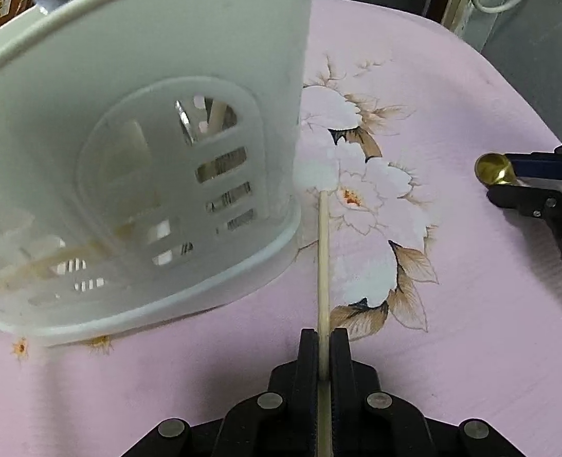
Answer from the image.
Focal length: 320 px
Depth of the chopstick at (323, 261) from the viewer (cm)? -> around 14.7 cm
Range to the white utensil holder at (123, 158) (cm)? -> around 6.3 cm
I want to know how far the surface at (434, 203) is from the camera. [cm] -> around 17.3 cm
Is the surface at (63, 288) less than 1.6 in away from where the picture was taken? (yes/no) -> no
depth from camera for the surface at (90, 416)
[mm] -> around 107 mm
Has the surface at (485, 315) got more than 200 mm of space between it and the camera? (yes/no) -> no
